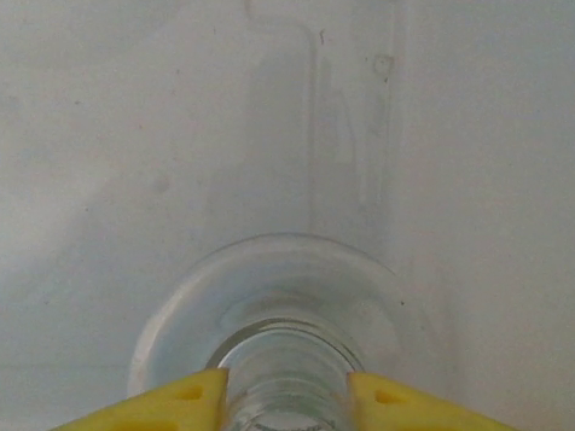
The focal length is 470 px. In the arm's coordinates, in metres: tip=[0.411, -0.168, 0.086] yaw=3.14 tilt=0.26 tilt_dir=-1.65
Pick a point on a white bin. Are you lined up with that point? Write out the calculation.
White bin: pixel (443, 105)
Where the gripper would land: (285, 298)
Gap right in the picture ≈ 0.051 m
Gap up in the picture ≈ 0.058 m
Picture right, in the arm's axes = (cos(yaw), sin(yaw)) = (cos(3.14), sin(3.14)) = (-1.000, 0.002)
Picture up, in the arm's axes = (-sin(yaw), cos(yaw)) = (-0.002, -1.000)
Move = gap right * picture right + gap up * picture up = 0.051 * (-1.000, 0.002) + 0.058 * (-0.002, -1.000) = (-0.051, -0.058) m
Target = tip + move = (0.411, -0.168) + (-0.051, -0.058) = (0.360, -0.226) m
Length of the move = sqrt((-0.051)^2 + (-0.058)^2) = 0.077 m
Lined up (within 0.02 m)? 0.077 >= 0.02, so no
